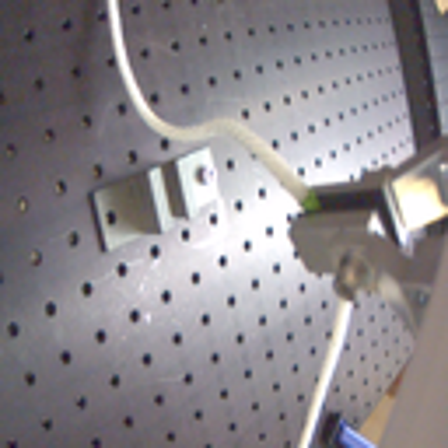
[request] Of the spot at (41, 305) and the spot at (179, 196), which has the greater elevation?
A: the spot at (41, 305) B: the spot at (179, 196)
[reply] B
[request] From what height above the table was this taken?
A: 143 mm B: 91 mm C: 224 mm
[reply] C
